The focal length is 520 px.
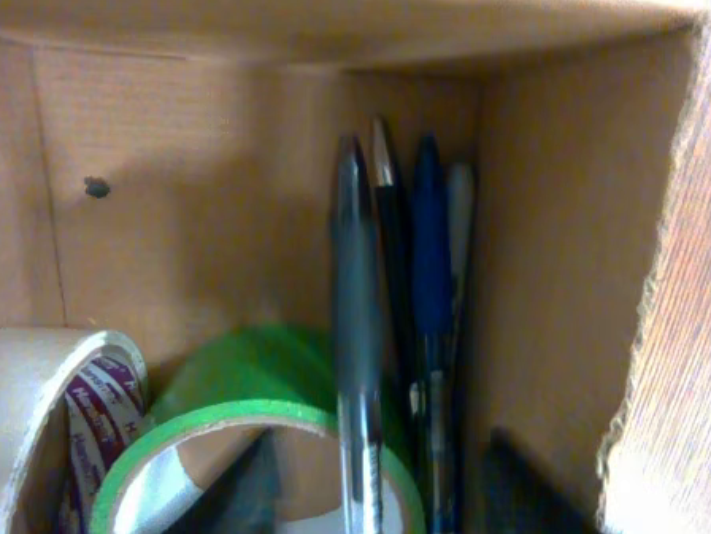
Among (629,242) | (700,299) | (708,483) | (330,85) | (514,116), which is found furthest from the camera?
(708,483)

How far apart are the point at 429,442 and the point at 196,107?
0.124m

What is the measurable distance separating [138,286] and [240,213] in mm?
41

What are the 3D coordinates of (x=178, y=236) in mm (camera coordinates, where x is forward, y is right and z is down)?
(166, -55, -10)

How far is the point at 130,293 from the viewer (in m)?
0.171

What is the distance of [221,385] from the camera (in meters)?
0.138

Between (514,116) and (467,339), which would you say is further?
(467,339)

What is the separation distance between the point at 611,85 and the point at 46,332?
0.142 m

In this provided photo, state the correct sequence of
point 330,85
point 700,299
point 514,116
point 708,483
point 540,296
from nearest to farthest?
point 540,296
point 514,116
point 330,85
point 700,299
point 708,483

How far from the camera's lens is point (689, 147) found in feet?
0.532

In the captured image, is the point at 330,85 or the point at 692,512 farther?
the point at 692,512

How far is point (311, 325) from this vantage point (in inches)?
6.93

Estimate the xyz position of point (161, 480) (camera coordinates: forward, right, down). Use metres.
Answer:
(0.176, -0.065, 0.072)

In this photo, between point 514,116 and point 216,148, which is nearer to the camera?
point 514,116

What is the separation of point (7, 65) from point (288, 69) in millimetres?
73

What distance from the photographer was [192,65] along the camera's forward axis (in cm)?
15.2

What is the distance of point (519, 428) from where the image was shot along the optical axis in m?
0.115

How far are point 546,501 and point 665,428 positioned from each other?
0.166 meters

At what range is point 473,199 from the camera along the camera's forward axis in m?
0.158

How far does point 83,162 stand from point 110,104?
0.065ft

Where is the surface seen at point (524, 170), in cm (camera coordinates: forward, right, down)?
(11.8, 4.0, -2.2)

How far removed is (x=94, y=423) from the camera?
17.8cm

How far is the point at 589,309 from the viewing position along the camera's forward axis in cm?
8.3
